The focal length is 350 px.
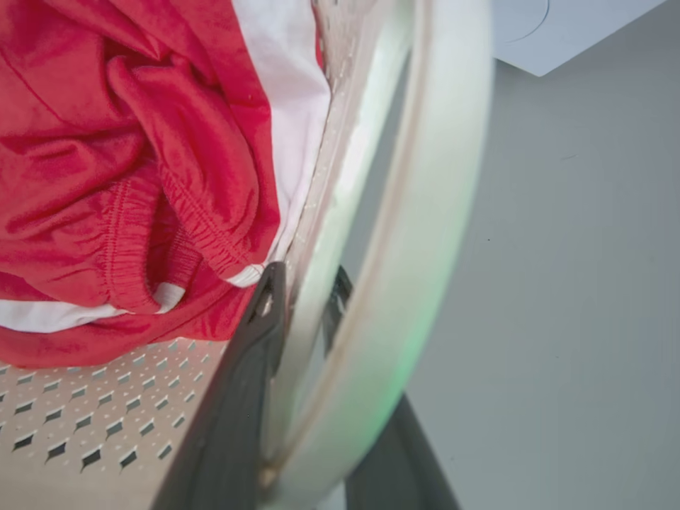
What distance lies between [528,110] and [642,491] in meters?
0.50

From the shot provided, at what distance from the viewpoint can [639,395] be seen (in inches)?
18.44

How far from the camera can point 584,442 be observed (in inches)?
17.97

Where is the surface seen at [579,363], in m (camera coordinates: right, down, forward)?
(0.289, 0.131, 0.457)

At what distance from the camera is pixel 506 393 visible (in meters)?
0.44

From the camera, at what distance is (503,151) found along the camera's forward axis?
45.0 cm

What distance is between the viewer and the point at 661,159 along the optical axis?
18.80 inches

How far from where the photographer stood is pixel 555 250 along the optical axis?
45.5cm

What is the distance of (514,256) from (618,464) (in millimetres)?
294

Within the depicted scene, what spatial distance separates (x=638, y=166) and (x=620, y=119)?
0.210 feet

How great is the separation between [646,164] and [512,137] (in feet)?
0.59

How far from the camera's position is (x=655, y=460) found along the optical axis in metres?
0.47

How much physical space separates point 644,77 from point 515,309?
0.34 meters

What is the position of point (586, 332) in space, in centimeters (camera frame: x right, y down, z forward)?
(29.8, 9.5, 46.0)

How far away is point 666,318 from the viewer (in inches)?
18.77

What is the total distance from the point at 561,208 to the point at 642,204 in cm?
11.0

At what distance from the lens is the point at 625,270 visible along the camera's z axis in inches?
18.48

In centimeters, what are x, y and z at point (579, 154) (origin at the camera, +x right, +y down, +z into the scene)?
(29.3, -12.5, 46.1)
